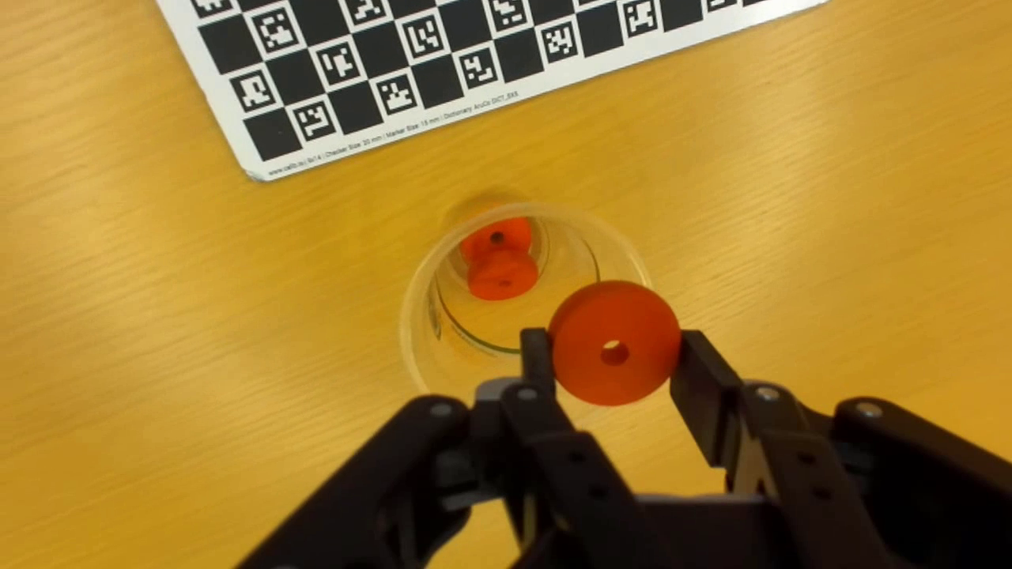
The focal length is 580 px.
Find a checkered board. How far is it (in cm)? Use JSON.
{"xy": [332, 76], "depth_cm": 26.2}
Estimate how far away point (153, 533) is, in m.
0.35
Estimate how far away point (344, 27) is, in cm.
25.4
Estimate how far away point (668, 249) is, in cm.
32.7
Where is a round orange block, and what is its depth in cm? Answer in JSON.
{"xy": [613, 329], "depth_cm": 16.0}
